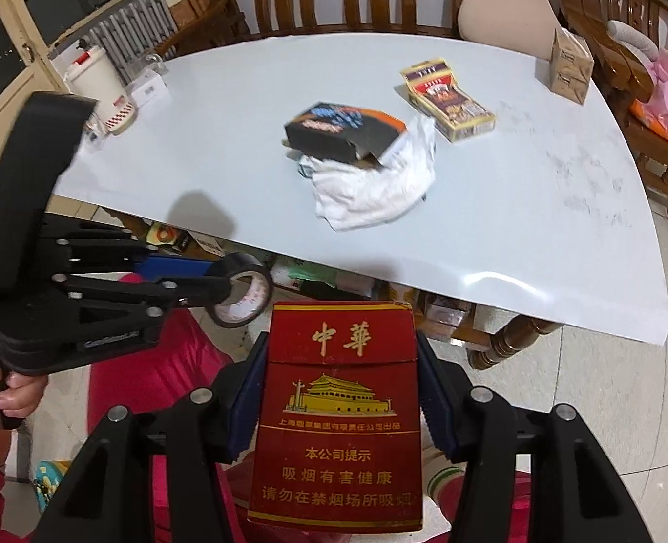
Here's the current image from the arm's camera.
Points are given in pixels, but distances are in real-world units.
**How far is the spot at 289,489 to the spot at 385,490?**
3.0 centimetres.

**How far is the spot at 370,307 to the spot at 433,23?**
138.5 centimetres.

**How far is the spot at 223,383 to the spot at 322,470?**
4.2 centimetres.

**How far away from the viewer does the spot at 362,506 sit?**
7.2 centimetres.

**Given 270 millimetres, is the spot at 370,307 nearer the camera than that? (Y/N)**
Y.

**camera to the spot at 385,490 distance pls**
7.4 centimetres.

